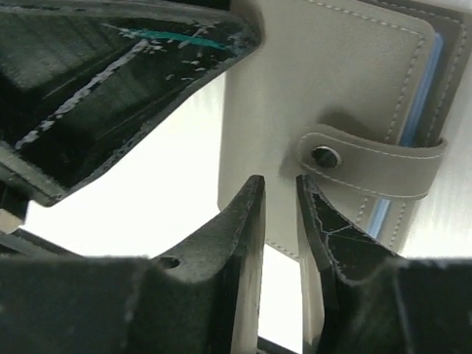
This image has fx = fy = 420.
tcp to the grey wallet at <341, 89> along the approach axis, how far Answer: Measured along the approach axis, the fingertips are short of the grey wallet at <341, 89> by 15 mm.
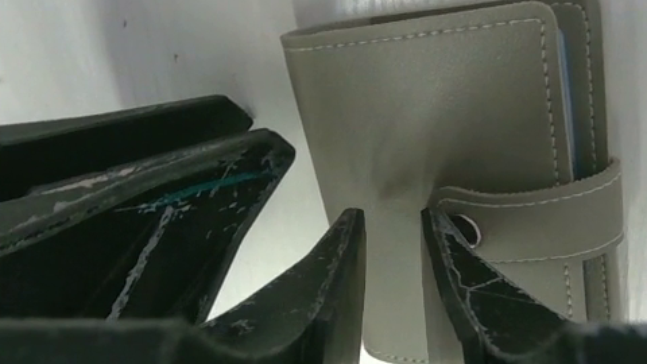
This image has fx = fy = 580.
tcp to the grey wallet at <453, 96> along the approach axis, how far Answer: Measured along the approach axis, the fingertips are short of the grey wallet at <453, 96> by 20 mm.
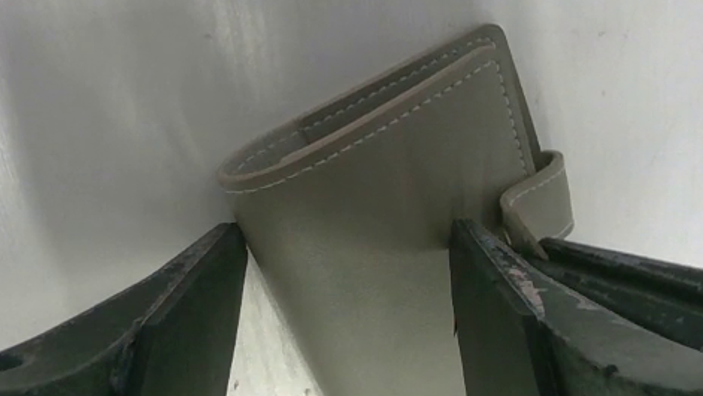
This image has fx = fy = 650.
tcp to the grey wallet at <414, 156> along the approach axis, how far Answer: Measured along the approach axis, the fingertips are short of the grey wallet at <414, 156> by 11 mm.
